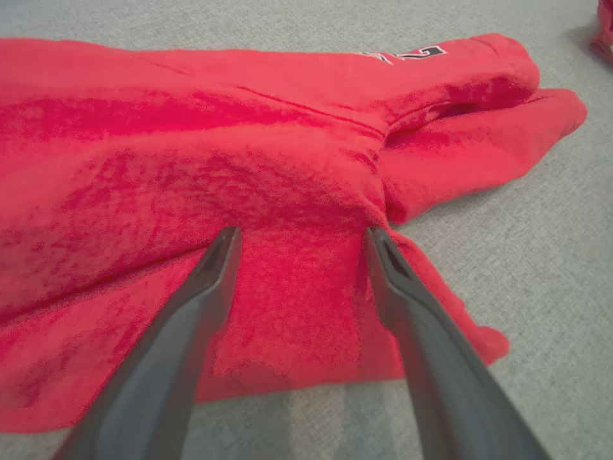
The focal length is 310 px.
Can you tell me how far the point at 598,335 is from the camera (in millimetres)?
147

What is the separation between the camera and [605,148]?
8.02 inches

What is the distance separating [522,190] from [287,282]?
5.60 inches

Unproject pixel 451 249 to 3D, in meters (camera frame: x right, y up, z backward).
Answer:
(0.066, -0.009, -0.145)

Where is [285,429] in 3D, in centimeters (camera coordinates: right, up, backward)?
(-0.7, -6.7, -10.5)

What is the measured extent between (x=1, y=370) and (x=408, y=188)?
151mm

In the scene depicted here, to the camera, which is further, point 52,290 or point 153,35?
point 153,35

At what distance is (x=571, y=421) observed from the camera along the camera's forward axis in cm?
12.9

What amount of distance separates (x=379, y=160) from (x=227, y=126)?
0.201 feet

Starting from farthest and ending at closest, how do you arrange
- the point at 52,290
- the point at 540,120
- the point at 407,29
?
the point at 407,29 > the point at 540,120 > the point at 52,290

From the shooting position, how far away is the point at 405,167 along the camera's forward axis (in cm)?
13.1

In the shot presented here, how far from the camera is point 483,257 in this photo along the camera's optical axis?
14.7 cm

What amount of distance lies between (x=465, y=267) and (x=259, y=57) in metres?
0.129

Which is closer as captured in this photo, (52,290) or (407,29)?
(52,290)

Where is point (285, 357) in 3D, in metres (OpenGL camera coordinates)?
(-0.007, -0.044, -0.107)

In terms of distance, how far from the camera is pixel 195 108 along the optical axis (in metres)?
0.108

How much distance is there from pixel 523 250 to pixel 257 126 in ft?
0.455

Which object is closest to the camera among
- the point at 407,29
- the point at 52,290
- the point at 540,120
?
the point at 52,290

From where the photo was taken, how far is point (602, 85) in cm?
24.0

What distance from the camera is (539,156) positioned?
0.532 feet

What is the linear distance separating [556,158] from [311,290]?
178 millimetres

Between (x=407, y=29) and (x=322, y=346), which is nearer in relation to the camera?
(x=322, y=346)

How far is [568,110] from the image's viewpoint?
168 mm
